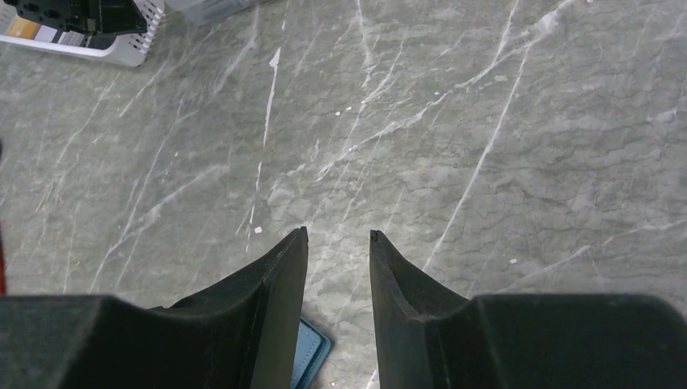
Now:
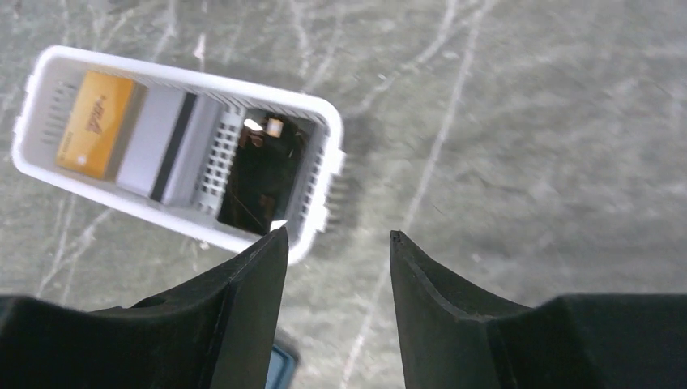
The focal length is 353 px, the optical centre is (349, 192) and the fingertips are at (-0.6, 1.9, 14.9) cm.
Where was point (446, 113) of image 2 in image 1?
[493, 129]
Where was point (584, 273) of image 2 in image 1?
[617, 283]
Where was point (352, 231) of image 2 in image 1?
[397, 227]
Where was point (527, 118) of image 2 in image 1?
[570, 138]
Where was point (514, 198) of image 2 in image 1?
[553, 208]
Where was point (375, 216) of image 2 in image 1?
[419, 215]
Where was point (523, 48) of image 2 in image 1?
[569, 75]
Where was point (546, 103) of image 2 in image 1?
[588, 125]
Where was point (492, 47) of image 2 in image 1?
[539, 73]
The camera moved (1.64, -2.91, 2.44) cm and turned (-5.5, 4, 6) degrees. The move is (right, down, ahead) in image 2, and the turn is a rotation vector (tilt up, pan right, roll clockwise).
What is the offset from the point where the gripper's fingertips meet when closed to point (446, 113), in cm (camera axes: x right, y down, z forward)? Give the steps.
In image 1: (493, 129)
Lens distortion: small
Corrected for the turn = (493, 129) rotated by (5.5, -4, -6) degrees = (459, 82)
Parallax in y = 82 - 113 = -31 px
Pixels from centre = 82 - 192 = -110 px
Depth = (focal length · move down - pixels from centre · move ahead) / parallax = (353 · (-2.91) - (-110) · 2.44) / (-31) = (-1027.23 - (-268.4)) / (-31) = -758.83 / (-31) = 24.5 cm
Right of the camera = (x - centre x) · depth / focal length = (446 - 349) · 24.5 / 353 = 6.7 cm
Down from the camera = (y - centre y) · depth / focal length = (113 - 192) · 24.5 / 353 = -5.5 cm
From the fingertips = (right, down, depth) - fingertips = (6.7, -5.5, 24.5) - (-0.6, 1.9, 14.9) = (7.3, -7.4, 9.6) cm
Between the fingers? no
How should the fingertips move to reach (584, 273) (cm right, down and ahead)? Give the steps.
In image 1: (617, 283)
Lens distortion: small
Corrected for the turn = (617, 283) rotated by (5.5, -4, -6) degrees = (582, 219)
Parallax in y = 219 - 273 = -54 px
Pixels from centre = 219 - 192 = 27 px
Depth = (focal length · move down - pixels from centre · move ahead) / parallax = (353 · (-2.91) - 27 · 2.44) / (-54) = (-1027.23 - 65.88) / (-54) = -1093.11 / (-54) = 20.2 cm
Right of the camera = (x - centre x) · depth / focal length = (584 - 349) · 20.2 / 353 = 13.4 cm
Down from the camera = (y - centre y) · depth / focal length = (273 - 192) · 20.2 / 353 = 4.6 cm
From the fingertips = (right, down, depth) - fingertips = (13.4, 4.6, 20.2) - (-0.6, 1.9, 14.9) = (14.0, 2.7, 5.3) cm
Between the fingers? no
